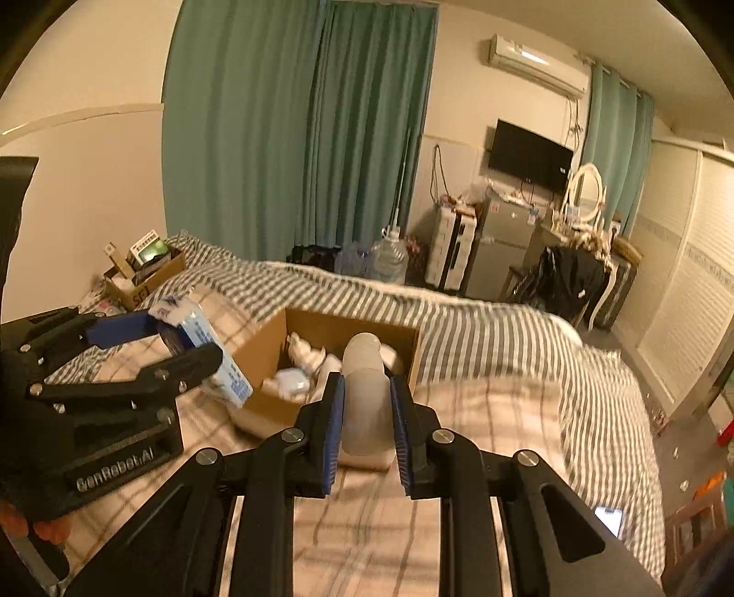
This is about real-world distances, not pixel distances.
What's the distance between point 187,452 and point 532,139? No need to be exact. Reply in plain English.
That's roughly 9 feet.

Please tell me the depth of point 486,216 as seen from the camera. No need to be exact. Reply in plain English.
Depth: 6 feet.

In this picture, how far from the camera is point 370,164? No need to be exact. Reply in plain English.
Its depth is about 7 feet.

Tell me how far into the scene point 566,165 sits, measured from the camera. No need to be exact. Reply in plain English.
Estimated at 6 feet.

